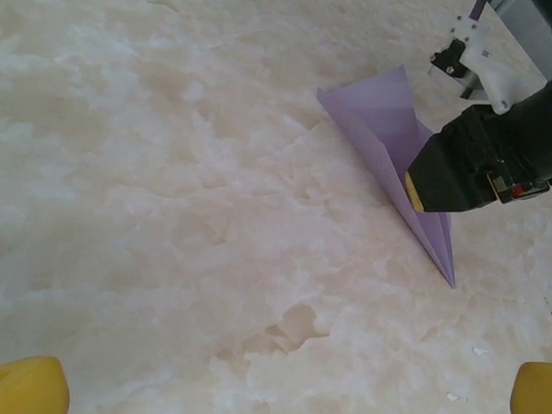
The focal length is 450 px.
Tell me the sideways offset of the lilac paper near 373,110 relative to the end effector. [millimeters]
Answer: Roughly 80 mm right.
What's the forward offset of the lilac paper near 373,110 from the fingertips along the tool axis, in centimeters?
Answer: Approximately 35.9 cm.
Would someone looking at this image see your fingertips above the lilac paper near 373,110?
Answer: No.
